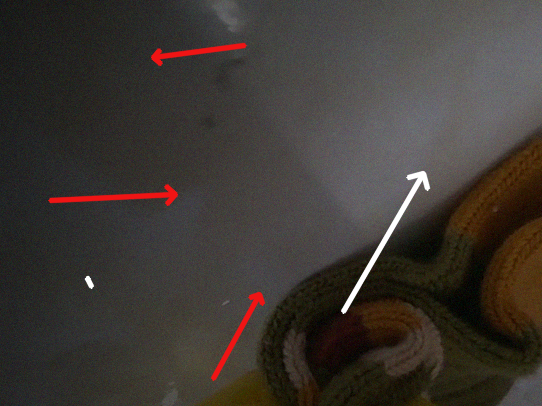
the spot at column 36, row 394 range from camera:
8cm.
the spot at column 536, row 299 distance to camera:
9cm.
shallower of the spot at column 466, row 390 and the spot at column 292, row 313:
The spot at column 292, row 313.
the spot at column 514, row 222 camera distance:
9cm.
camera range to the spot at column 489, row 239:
9cm.
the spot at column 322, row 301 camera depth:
8cm.
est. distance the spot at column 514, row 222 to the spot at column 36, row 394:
8cm.
